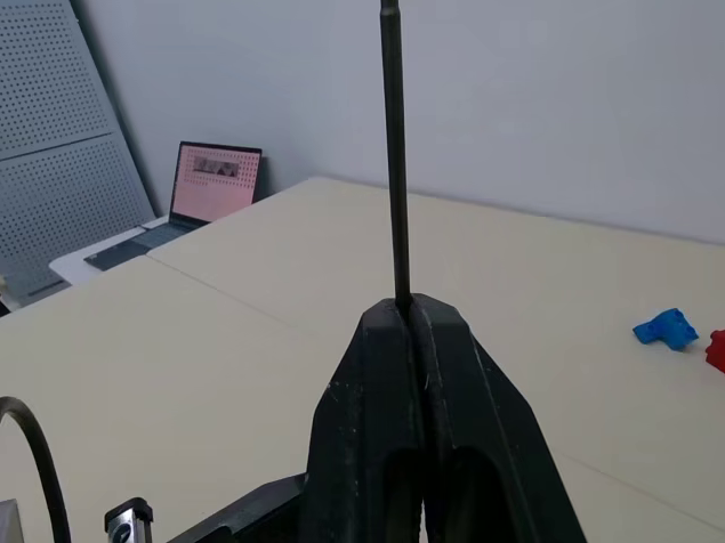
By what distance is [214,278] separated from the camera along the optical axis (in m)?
0.63

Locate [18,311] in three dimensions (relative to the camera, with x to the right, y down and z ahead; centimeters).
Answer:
(-48.5, 5.7, 61.9)

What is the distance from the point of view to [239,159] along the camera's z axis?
1086mm

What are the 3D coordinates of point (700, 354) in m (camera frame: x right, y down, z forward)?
(0.307, 0.075, 0.405)

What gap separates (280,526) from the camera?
0.421 ft

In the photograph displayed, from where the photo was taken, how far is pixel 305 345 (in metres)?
0.48

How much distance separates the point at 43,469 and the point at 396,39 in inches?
6.37

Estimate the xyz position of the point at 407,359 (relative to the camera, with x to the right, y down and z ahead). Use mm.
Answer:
(7, 14, 72)

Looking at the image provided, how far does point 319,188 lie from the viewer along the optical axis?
2.906 ft

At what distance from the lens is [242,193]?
3.536 ft

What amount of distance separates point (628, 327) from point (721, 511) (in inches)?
7.48

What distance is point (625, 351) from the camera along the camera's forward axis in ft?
1.36

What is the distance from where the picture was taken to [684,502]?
290 millimetres

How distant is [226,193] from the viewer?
111.6 centimetres

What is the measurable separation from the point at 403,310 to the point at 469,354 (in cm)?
2.1

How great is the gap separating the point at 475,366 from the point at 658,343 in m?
0.44

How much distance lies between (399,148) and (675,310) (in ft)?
1.42
